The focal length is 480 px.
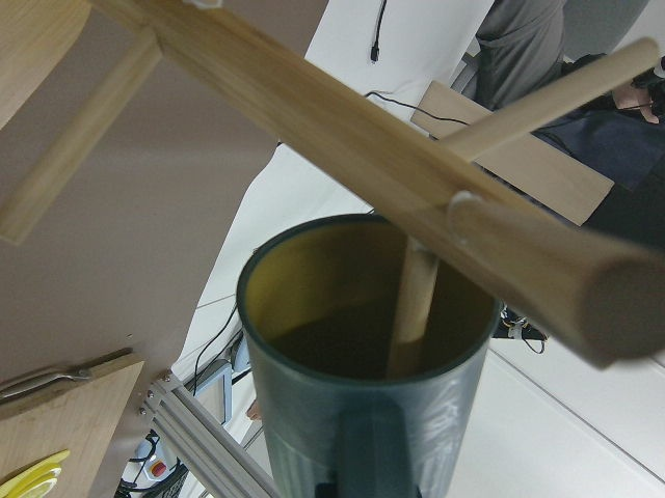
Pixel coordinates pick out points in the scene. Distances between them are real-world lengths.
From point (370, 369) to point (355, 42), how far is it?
1.894ft

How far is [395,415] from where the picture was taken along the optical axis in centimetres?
13.0

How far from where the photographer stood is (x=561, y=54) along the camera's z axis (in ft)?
4.086

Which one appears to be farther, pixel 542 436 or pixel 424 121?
pixel 542 436

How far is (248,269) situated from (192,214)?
30.6cm

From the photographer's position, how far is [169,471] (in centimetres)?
108.2

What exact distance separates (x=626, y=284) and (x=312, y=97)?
90 millimetres

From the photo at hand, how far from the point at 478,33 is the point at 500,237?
123.1cm

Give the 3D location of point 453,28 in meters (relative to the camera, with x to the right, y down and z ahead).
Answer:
(0.227, -0.423, 0.912)

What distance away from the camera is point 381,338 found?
0.205 metres

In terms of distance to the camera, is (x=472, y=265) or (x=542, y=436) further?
(x=542, y=436)

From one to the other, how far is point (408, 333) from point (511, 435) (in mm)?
2508

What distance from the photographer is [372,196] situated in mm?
132

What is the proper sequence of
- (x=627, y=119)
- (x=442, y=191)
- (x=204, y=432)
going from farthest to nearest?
(x=627, y=119) → (x=204, y=432) → (x=442, y=191)

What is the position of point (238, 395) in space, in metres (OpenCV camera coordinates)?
(-0.240, 0.366, 1.227)

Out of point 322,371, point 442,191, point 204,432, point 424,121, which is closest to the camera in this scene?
point 442,191

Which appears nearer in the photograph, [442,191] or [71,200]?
[442,191]

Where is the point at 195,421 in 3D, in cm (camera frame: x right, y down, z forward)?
(-16.1, 20.0, 56.8)

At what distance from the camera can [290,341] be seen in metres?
0.198

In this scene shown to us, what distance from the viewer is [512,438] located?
2351 mm

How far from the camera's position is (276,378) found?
13.7cm

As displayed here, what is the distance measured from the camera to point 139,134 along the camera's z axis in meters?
0.345

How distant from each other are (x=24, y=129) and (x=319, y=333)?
8.43 inches
